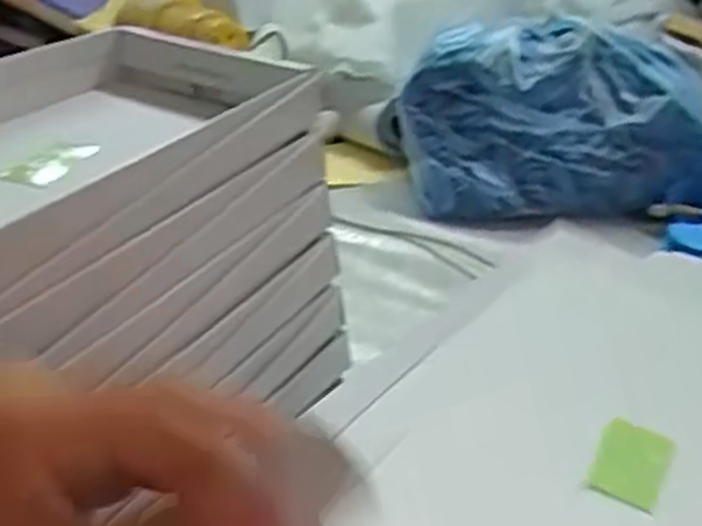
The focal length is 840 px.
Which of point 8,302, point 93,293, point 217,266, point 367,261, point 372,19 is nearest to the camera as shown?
point 8,302

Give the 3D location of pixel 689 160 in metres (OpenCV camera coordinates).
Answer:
(0.340, -0.103, 0.838)

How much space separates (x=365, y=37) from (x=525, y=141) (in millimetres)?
338

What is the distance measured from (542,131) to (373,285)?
9.75 inches

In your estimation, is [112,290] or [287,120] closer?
[112,290]

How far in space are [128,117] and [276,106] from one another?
4.21 inches

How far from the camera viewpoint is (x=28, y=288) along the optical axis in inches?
12.72

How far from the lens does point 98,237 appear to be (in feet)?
1.139

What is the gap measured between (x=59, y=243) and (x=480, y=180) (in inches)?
21.98

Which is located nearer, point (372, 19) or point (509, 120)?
point (509, 120)

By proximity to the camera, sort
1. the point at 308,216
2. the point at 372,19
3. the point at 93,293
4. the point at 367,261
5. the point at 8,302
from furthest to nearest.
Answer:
the point at 372,19 → the point at 367,261 → the point at 308,216 → the point at 93,293 → the point at 8,302

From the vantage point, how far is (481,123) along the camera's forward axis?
2.881 feet

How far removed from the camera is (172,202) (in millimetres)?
385

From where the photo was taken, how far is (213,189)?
415 mm

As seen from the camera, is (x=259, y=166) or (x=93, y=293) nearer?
(x=93, y=293)

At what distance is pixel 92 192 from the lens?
13.33 inches

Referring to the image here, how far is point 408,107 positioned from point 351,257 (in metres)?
0.183

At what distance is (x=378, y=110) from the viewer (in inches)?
38.17

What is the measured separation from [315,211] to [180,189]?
0.419ft

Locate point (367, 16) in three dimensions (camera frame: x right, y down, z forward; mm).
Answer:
(23, -331, 1127)

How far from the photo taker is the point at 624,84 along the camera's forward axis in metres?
0.846

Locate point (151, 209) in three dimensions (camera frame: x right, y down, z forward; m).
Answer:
(-0.088, -0.024, 0.374)

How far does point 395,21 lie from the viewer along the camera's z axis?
104.8 cm
